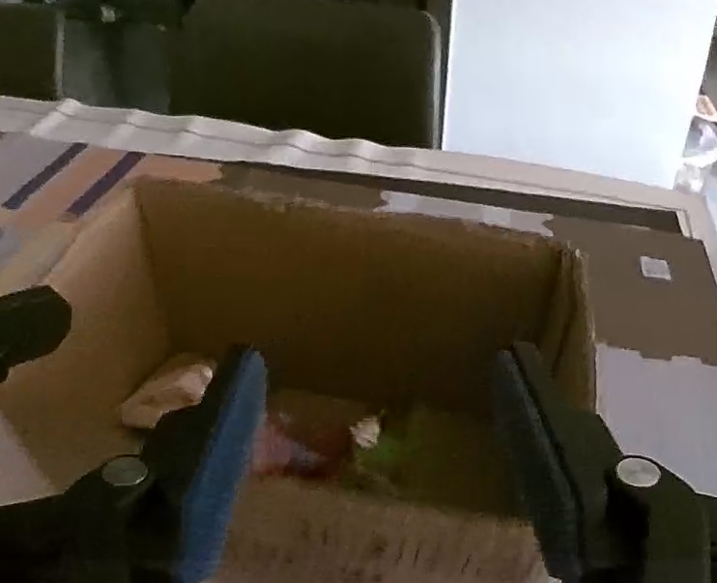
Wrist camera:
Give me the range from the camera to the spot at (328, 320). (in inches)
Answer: 12.9
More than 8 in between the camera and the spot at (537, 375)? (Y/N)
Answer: N.
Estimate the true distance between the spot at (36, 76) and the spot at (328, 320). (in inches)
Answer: 28.6
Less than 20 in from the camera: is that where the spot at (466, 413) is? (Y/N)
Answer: Y.
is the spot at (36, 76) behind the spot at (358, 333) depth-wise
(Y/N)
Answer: Y.
